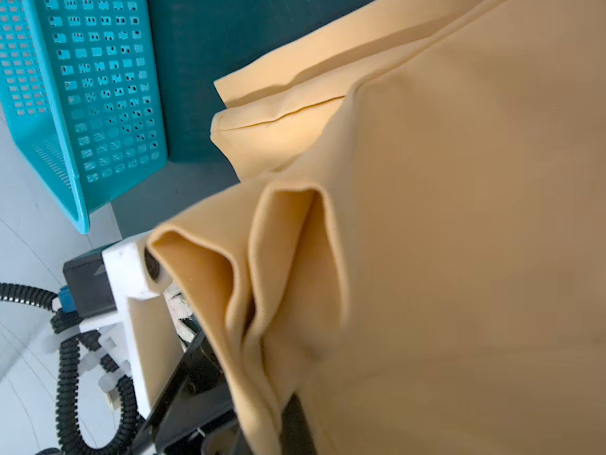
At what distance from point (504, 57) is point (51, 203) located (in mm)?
663

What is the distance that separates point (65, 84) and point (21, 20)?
31.7 cm

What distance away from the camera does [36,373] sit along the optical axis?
55.2 cm

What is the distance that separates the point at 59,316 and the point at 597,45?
25.4 centimetres

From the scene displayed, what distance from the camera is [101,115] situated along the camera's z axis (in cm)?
27.8

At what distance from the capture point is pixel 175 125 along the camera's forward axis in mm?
334

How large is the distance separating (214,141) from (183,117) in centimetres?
9.4

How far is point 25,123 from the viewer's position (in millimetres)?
478

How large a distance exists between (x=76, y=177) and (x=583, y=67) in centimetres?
30.9

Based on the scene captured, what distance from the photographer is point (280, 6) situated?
201 mm

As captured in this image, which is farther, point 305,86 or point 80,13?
point 80,13

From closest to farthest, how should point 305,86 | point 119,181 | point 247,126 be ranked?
point 305,86 → point 247,126 → point 119,181

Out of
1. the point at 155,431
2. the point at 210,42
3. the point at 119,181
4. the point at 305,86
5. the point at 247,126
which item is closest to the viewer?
the point at 155,431

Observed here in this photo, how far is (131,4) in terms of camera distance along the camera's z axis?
280mm

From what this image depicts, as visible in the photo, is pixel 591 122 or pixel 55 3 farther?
pixel 55 3

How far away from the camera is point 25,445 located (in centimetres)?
54.2

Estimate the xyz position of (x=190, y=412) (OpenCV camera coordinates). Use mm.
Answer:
(-45, 69, 140)

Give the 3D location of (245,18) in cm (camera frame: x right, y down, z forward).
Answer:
(-3.8, -12.8, 22.3)

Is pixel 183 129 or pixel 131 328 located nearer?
pixel 131 328

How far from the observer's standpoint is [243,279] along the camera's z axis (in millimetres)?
80

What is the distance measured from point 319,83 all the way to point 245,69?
6.3 centimetres

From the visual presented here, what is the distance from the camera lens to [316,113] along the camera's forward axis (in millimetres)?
193

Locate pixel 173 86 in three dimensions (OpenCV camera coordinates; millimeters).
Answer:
(-121, -123, 313)
